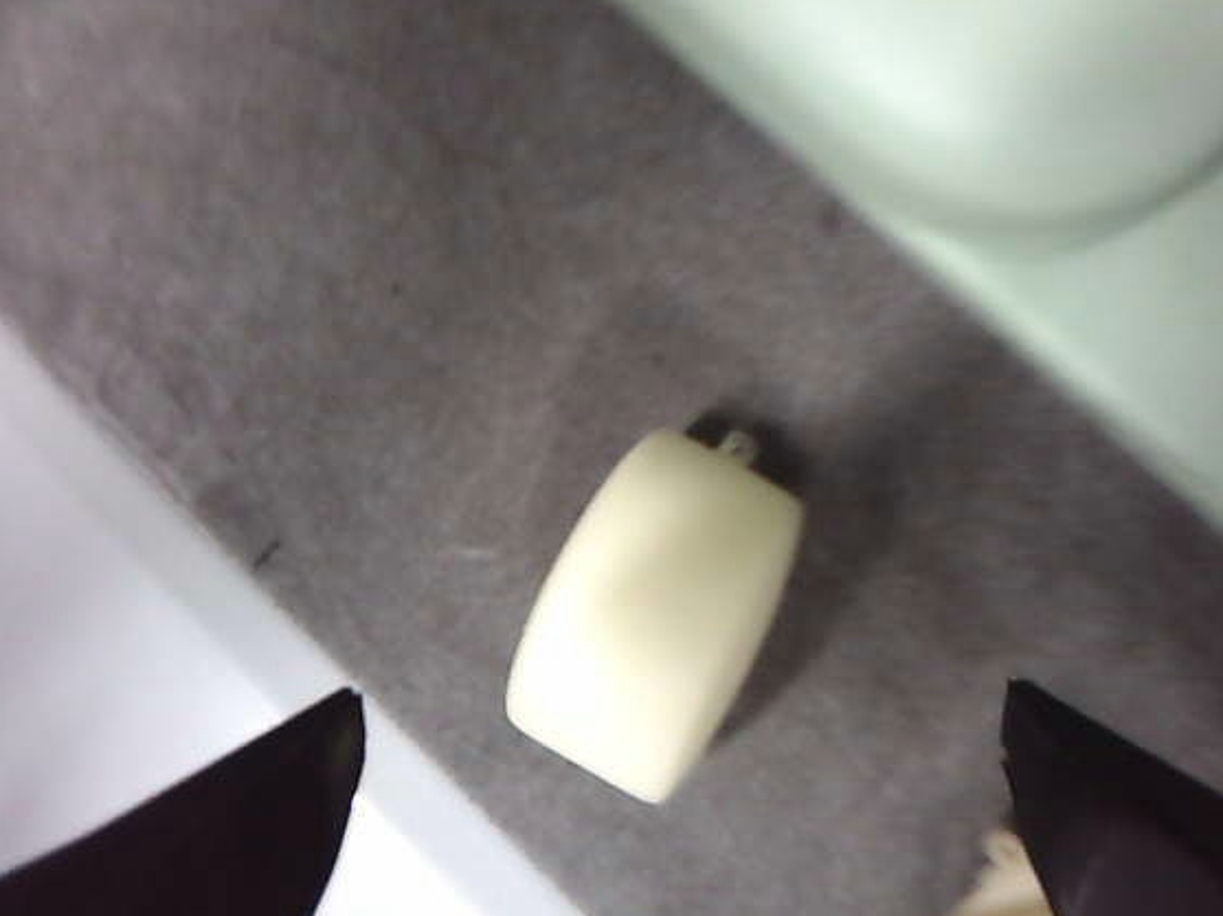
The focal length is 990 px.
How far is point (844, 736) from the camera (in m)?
0.194
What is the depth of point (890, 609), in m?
0.189
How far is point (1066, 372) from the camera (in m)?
0.132
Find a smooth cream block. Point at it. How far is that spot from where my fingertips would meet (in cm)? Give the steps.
Where the fingertips would meet: at (690, 718), depth ≈ 12.3 cm
Smooth cream block: at (662, 587), depth ≈ 15.9 cm
Ahead = object depth - fingertip depth = 15.9 - 12.3 = 3.6 cm
Right of the fingertips ≈ -0.4 cm
Down from the fingertips ≈ -1.2 cm
Total distance = √(ahead² + right² + down²) = √(3.6² + (-0.4)² + (-1.2)²) = 3.8 cm
